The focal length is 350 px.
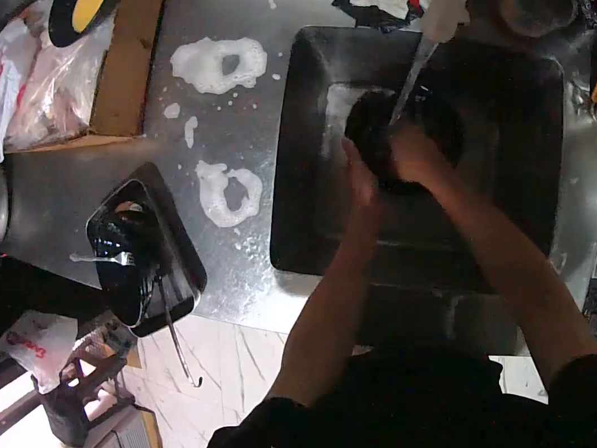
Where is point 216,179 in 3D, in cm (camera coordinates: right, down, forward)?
(-13.8, -7.3, 55.8)

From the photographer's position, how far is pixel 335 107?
825mm

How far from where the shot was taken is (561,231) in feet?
1.425

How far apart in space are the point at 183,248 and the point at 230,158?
6.89 inches

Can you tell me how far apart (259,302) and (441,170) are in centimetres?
36.2

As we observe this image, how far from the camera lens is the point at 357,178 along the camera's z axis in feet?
1.685

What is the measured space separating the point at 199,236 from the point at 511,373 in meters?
0.591

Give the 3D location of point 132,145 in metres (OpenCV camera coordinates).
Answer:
(-0.324, -0.149, 0.595)

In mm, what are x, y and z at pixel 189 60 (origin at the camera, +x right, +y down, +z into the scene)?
(-204, -288, 545)

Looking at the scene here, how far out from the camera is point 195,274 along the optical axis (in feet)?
1.905

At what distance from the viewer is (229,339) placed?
1.507 m

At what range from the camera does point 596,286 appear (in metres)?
0.687

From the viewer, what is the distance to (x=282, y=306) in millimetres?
559

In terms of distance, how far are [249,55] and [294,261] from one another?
50.4 centimetres

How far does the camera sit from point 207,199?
566 millimetres

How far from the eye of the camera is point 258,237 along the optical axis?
554 mm
